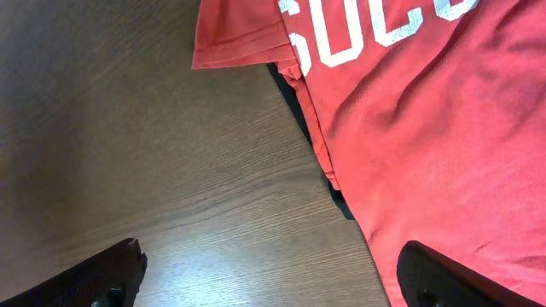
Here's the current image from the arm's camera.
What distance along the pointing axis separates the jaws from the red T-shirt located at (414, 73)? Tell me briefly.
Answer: Roughly 105 mm.
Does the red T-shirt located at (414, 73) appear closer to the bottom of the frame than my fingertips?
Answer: No.
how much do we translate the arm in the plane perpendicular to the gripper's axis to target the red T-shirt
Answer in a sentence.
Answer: Move the gripper 89 mm to the right and 45 mm up.
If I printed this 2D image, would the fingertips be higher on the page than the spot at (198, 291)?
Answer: Yes.
